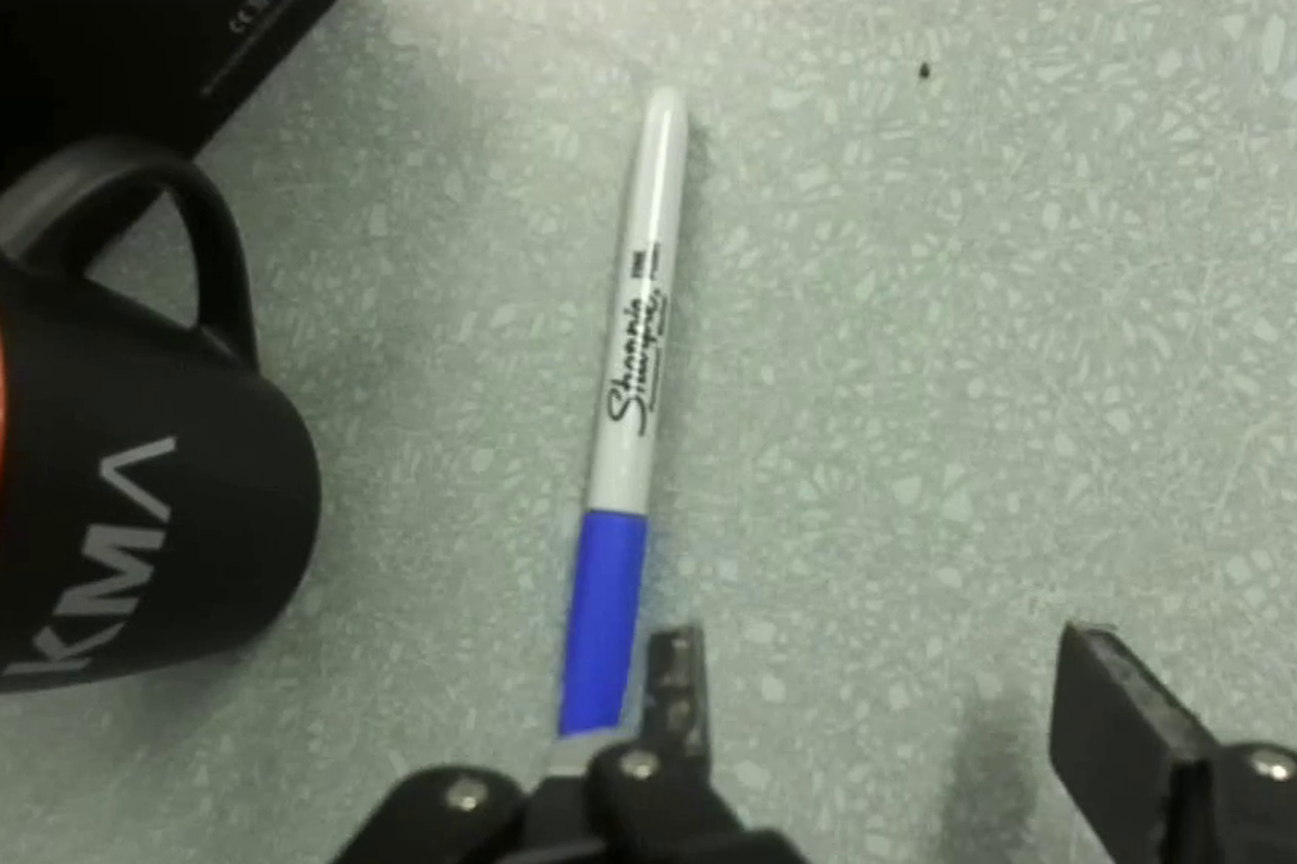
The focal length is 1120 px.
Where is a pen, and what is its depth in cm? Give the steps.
Position in the image: (629, 412)
Edge pixels: (588, 736), (668, 89)
Apparent size = √((668 - 588)² + (736 - 89)²) = 652 px
True size ≈ 13.0 cm
Depth = focal length × true size / apparent size = 1120 × 13.0 / 652 = 22.3 cm
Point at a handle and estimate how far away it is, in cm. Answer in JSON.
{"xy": [121, 168], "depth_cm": 20.2}
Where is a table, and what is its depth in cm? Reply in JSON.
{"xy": [1215, 380], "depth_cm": 18.3}
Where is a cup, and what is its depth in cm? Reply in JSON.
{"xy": [67, 457], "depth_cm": 18.6}
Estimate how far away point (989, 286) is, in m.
0.199
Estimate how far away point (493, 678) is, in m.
0.235
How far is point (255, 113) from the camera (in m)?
0.279
